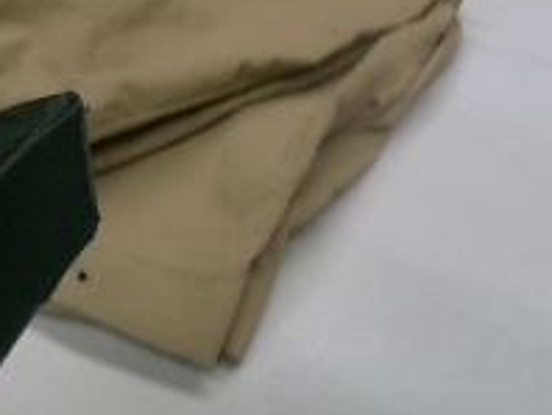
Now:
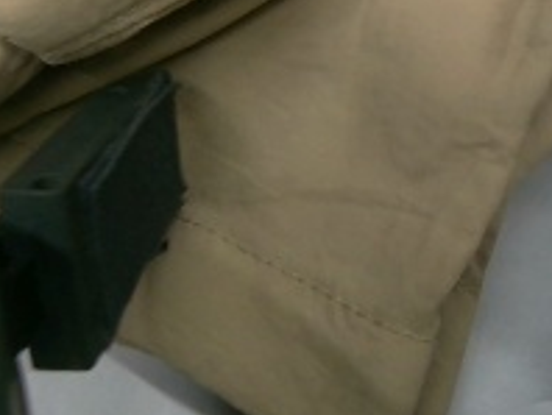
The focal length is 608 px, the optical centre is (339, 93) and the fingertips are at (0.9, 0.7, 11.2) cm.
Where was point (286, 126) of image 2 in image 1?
[171, 205]
